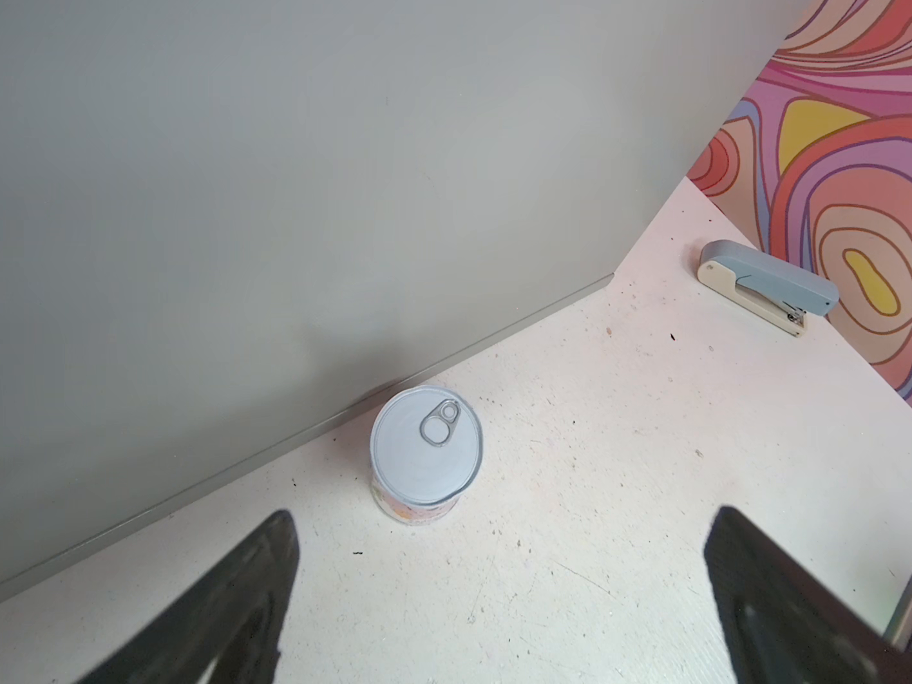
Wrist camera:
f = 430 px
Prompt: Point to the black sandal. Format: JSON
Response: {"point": null}

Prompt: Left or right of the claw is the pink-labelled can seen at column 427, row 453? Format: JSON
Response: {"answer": "left"}

